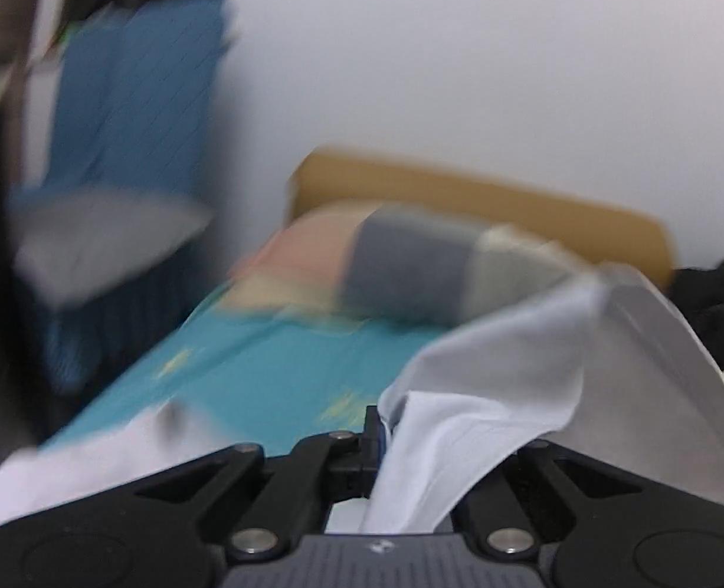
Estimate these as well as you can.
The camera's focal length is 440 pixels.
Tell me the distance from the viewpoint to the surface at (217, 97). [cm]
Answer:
Approximately 100.6cm.
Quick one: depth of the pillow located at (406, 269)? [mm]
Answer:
Approximately 560mm.
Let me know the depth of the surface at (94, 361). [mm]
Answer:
Approximately 720mm.
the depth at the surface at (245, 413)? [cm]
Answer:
Approximately 37.1cm.
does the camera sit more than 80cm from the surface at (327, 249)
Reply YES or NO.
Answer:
NO.
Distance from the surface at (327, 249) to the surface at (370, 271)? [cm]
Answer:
Approximately 6.8cm.
